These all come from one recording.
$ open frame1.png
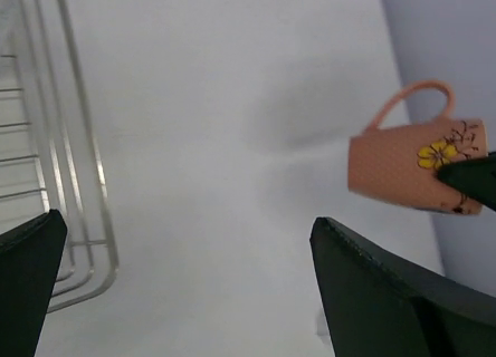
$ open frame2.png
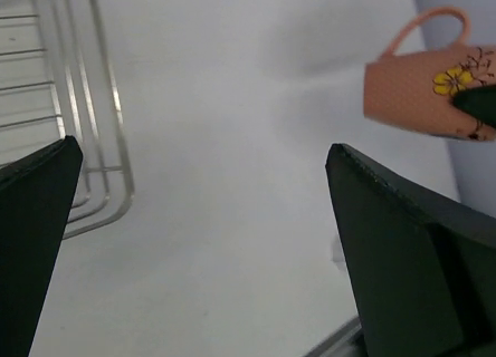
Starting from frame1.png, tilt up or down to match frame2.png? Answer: Down.
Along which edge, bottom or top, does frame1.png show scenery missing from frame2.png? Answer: Top.
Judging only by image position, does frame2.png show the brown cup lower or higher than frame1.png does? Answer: Higher.
